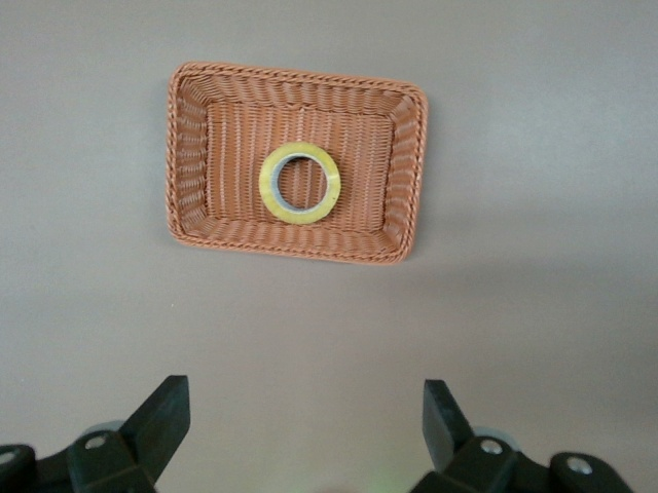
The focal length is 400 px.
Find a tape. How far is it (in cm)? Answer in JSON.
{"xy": [268, 185], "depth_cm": 56.6}
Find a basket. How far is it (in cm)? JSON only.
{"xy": [190, 163], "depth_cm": 57.2}
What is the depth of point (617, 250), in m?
0.616
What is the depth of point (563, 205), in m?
0.605
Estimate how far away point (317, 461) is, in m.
0.683
